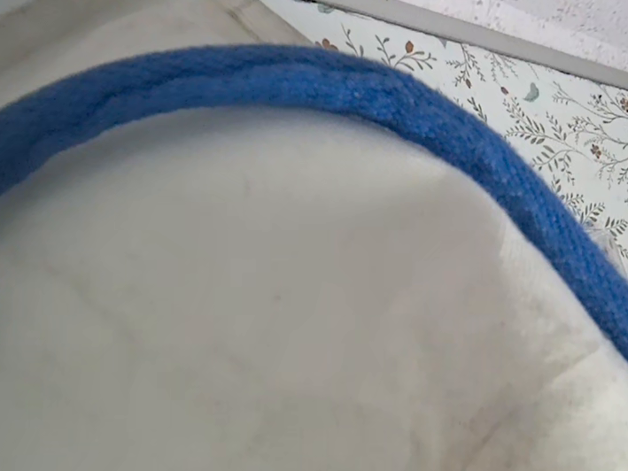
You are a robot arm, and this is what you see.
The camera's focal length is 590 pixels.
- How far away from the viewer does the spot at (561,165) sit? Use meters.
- Approximately 0.527 meters
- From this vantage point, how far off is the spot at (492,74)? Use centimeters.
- Approximately 52.1 centimeters
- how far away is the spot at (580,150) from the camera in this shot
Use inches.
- Approximately 21.6 inches
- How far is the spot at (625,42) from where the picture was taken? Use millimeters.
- Approximately 623 millimeters
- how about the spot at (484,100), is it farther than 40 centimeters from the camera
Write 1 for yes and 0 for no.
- 1
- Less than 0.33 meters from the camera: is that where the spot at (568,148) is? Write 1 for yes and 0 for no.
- 0
